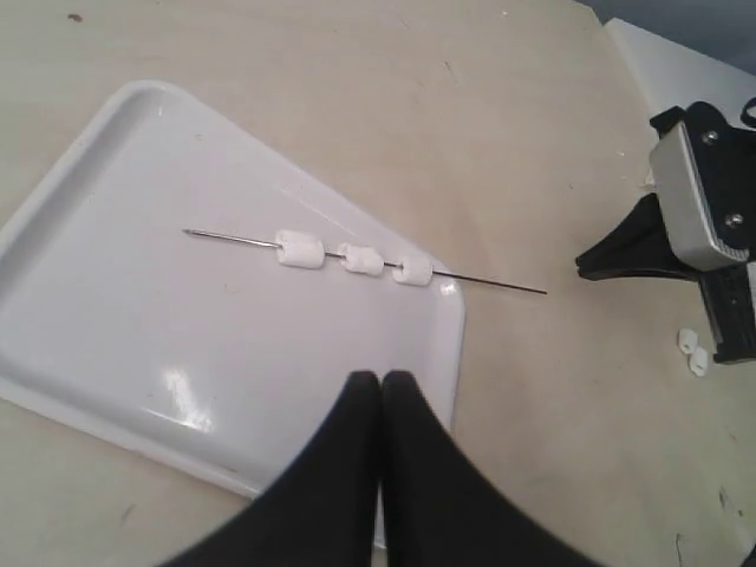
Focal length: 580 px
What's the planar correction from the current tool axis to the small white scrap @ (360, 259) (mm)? left: 12; down: 62
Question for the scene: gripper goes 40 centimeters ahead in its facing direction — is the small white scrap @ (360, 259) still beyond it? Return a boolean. False
